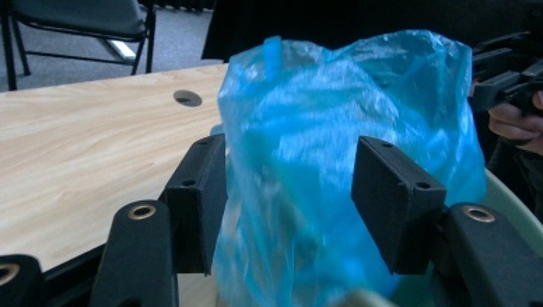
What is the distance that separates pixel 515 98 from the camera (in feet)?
0.96

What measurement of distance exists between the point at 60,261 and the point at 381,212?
0.29m

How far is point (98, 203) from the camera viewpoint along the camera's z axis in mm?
320

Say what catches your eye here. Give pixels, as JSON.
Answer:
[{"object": "bag", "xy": [330, 142]}]

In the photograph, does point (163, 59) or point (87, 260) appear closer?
point (87, 260)

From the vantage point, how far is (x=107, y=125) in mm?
406

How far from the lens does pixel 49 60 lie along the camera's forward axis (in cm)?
138.2

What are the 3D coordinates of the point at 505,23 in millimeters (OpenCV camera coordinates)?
(803, -446, 1051)

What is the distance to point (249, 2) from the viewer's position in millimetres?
1445

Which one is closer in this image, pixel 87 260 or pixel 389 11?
pixel 87 260

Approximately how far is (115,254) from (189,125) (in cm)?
43.4

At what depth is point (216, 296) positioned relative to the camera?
0.975ft

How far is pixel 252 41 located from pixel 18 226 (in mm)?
1431

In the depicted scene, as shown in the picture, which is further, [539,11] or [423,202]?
[539,11]

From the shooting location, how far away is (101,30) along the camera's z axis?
0.95m

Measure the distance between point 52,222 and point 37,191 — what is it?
0.139ft

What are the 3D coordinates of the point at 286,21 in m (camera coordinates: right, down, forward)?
(0.071, -0.638, 1.467)

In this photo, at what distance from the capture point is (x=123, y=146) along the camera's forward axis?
0.39 m
